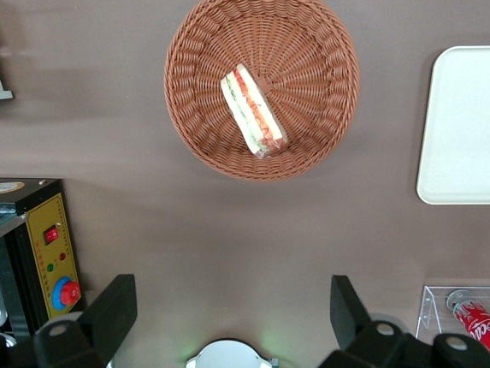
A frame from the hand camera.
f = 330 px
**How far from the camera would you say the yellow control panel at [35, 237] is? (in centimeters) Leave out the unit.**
53.7

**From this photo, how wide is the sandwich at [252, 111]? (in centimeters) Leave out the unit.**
5.1

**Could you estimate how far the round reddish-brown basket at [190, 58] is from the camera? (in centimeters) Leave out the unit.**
51.5

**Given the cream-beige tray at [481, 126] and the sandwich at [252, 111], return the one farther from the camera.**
cream-beige tray

